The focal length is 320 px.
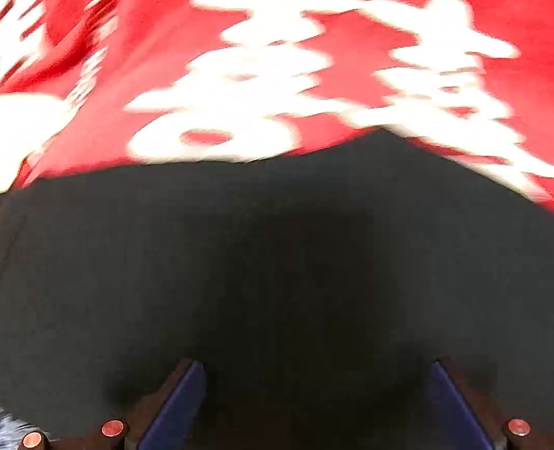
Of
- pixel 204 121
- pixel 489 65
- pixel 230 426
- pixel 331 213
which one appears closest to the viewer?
pixel 230 426

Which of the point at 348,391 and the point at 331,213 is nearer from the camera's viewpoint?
the point at 348,391

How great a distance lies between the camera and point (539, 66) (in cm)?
24.9

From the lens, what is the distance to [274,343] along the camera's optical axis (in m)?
0.120

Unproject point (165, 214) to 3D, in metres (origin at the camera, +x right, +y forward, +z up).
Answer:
(-0.053, 0.146, 0.006)

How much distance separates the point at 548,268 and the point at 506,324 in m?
0.045

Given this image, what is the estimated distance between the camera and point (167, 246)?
139 mm

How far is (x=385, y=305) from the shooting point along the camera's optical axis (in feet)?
0.400

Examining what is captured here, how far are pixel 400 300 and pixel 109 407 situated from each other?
0.135 metres

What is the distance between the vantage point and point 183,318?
12.5 cm

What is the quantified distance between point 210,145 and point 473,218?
0.162 meters

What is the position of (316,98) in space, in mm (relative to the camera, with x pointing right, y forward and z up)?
(28, 231, 99)

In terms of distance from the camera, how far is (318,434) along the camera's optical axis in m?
0.104

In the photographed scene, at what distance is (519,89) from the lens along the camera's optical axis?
0.262m

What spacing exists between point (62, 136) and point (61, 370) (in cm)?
26.2

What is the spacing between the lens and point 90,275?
13.6 cm

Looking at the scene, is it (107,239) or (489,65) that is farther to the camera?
(489,65)

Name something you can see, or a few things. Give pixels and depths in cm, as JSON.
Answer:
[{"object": "pants", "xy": [303, 277], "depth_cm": 13.0}]
